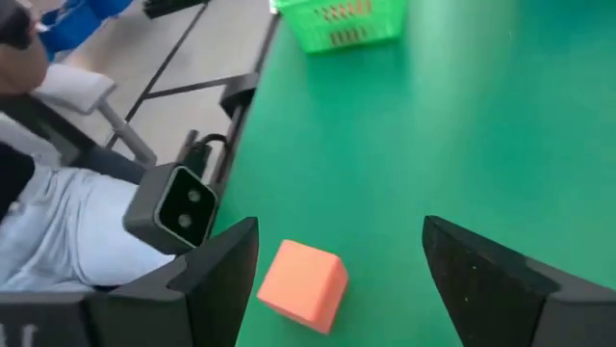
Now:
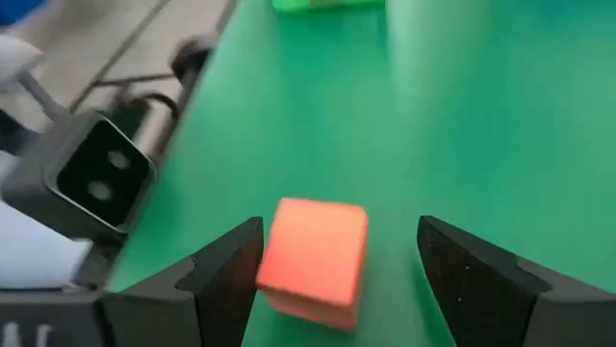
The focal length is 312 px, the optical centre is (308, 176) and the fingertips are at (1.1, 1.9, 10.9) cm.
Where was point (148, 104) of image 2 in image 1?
[209, 146]
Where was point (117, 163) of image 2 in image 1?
[193, 198]
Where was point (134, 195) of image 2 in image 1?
[205, 220]
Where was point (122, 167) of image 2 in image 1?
[196, 200]
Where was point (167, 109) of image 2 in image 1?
[221, 145]
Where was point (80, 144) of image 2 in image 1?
[169, 189]
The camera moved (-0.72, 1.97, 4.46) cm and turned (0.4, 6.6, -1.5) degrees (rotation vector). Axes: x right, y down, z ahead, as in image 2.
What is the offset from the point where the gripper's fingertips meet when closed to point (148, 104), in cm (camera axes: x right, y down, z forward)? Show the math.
Same point in image 1: (209, 146)
Lens distortion: small
Corrected for the turn = (209, 146) rotated by (-0.4, -6.6, 1.5) degrees = (169, 144)
Disparity in y = 144 - 104 = 40 px
Pixels from centre = 144 - 176 = -32 px
Depth = (focal length × move down - pixels from centre × move ahead) / disparity = (312 × 1.97 - (-32) × 4.46) / 40 = (614.64 - (-142.72)) / 40 = 757.36 / 40 = 18.9 cm
Right of the camera = (x - centre x) × depth / focal length = (148 - 308) × 18.9 / 312 = -9.7 cm
Down from the camera = (y - centre y) × depth / focal length = (104 - 176) × 18.9 / 312 = -4.4 cm
From the fingertips = (right, down, depth) - fingertips = (-9.7, -4.4, 18.9) - (1.1, 1.9, 10.9) = (-10.8, -6.3, 8.0) cm
Would closing now pinch that exact spot? no
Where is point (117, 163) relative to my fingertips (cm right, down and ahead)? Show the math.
Same point in image 1: (193, 198)
Lens distortion: small
Corrected for the turn = (193, 198) rotated by (-0.4, -6.6, 1.5) degrees = (149, 198)
Disparity in y = 198 - 163 = 35 px
Pixels from centre = 198 - 176 = 22 px
Depth = (focal length × move down - pixels from centre × move ahead) / disparity = (312 × 1.97 - 22 × 4.46) / 35 = (614.64 - 98.12) / 35 = 516.52 / 35 = 14.8 cm
Right of the camera = (x - centre x) × depth / focal length = (117 - 308) × 14.8 / 312 = -9.1 cm
Down from the camera = (y - centre y) × depth / focal length = (163 - 176) × 14.8 / 312 = -0.6 cm
From the fingertips = (right, down, depth) - fingertips = (-9.1, -0.6, 14.8) - (1.1, 1.9, 10.9) = (-10.2, -2.5, 3.9) cm
Would closing now pinch that exact spot? no
